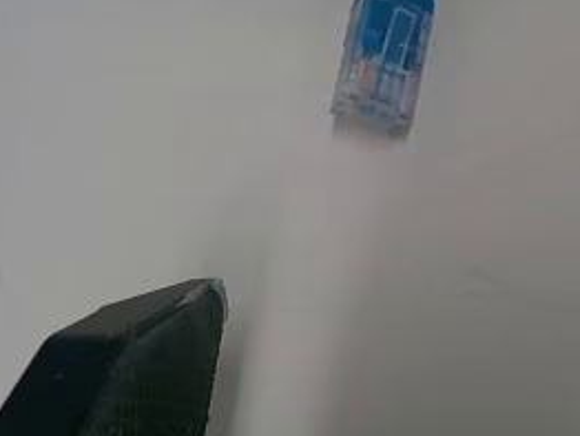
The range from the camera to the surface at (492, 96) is 13.4 centimetres.
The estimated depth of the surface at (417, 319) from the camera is 12.2 centimetres.
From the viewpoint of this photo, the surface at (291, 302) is 12.7 centimetres away.
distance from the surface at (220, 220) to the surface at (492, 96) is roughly 4.6 centimetres
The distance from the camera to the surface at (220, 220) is 13.6 centimetres.
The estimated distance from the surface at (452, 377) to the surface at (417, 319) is 1.0 centimetres.
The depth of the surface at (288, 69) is 14.5 centimetres.
